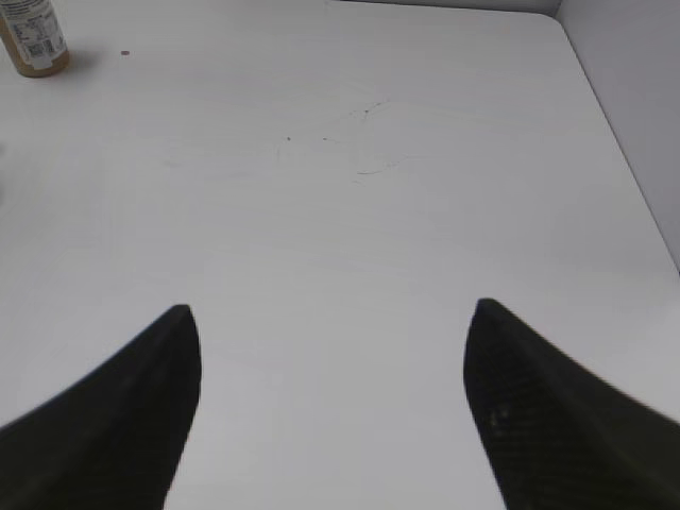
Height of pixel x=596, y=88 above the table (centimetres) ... 0.0
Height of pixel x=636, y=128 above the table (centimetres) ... 2.4
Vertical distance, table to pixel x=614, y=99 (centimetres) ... 1.9
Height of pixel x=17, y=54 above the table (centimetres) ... 2.3
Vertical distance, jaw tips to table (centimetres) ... 20.7
